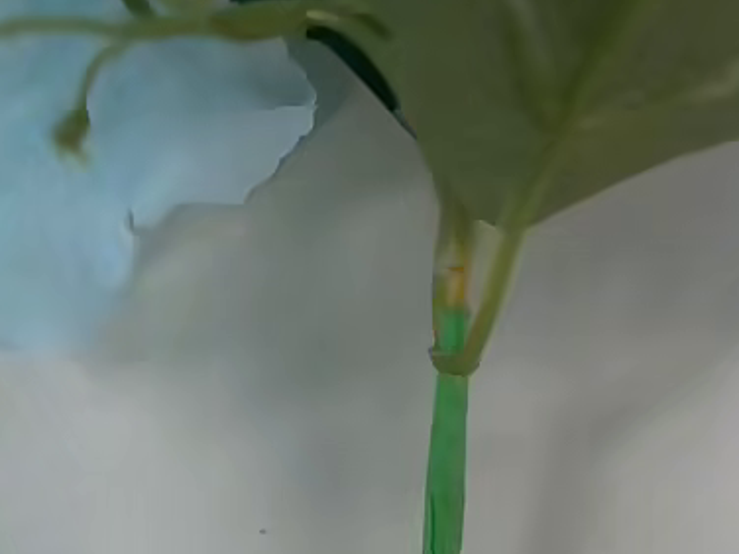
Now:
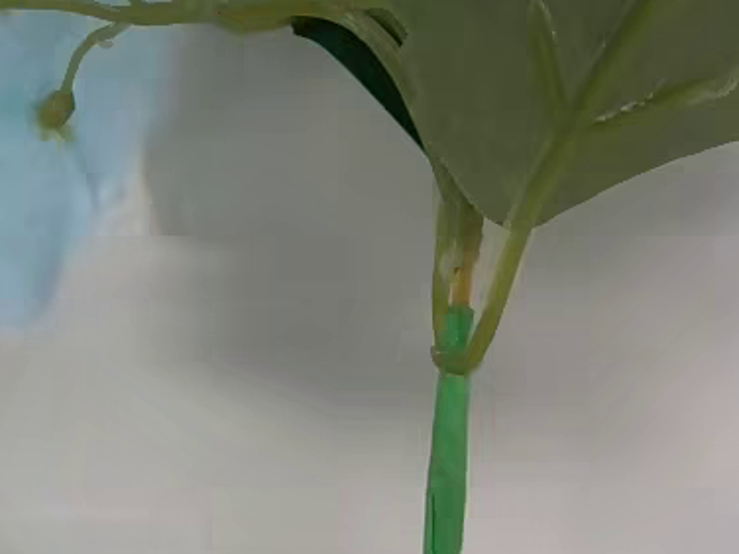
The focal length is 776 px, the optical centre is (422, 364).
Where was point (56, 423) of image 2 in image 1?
out of view
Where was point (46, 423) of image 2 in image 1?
out of view
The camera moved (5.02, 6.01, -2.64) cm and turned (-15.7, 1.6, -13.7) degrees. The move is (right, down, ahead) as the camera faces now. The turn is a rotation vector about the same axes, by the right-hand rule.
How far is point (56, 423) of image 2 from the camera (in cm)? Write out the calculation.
Match in image 1: out of view, so can't triangulate
Depth by eye ≈ 16.5 cm
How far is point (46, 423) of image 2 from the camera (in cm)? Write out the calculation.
Match in image 1: out of view, so can't triangulate
Depth by eye ≈ 16.5 cm
